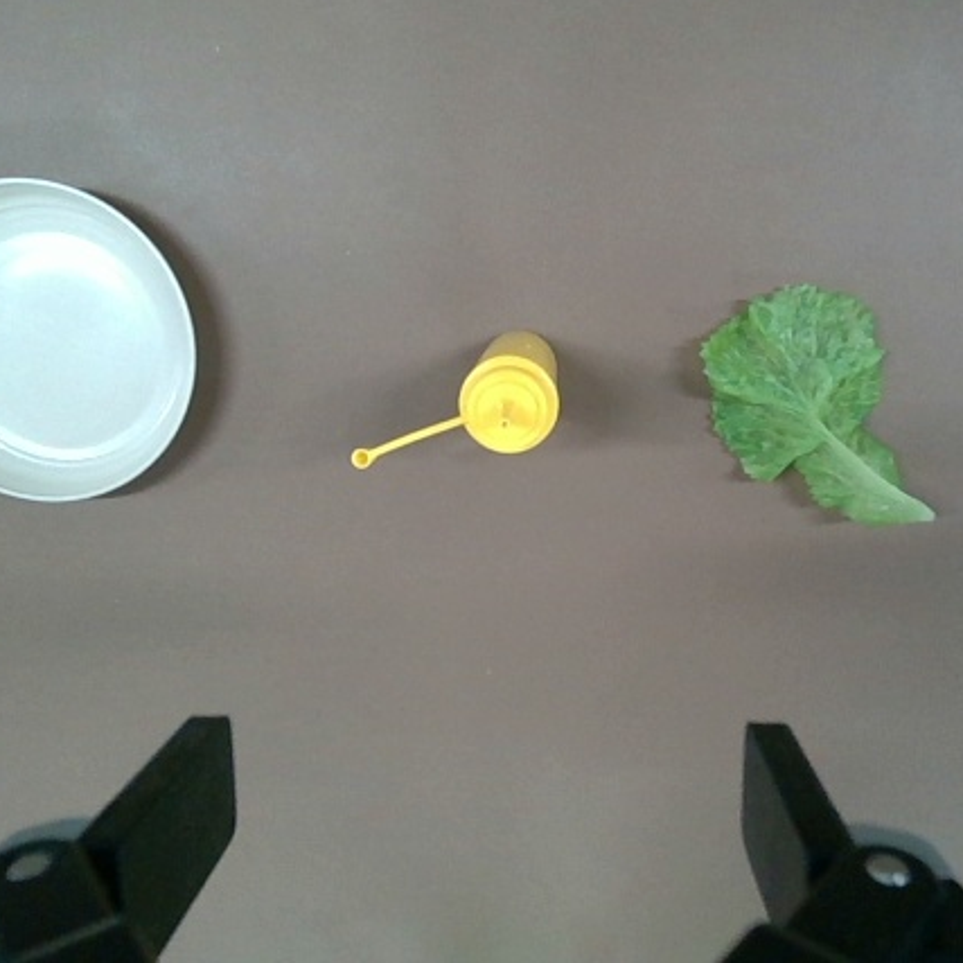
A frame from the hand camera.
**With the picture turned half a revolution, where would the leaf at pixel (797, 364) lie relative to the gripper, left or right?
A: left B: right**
A

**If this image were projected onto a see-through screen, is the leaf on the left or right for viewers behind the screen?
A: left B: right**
A

